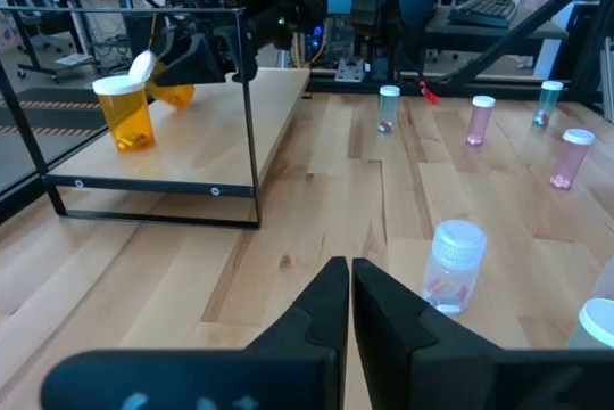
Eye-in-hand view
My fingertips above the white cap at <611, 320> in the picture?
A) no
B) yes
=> B) yes
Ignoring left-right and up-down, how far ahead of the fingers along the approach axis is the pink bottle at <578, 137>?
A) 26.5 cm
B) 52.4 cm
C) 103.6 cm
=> A) 26.5 cm
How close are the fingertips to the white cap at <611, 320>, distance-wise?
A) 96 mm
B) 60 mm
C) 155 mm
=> C) 155 mm
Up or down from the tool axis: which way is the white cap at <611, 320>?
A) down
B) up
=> A) down
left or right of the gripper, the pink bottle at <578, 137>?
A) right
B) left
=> A) right
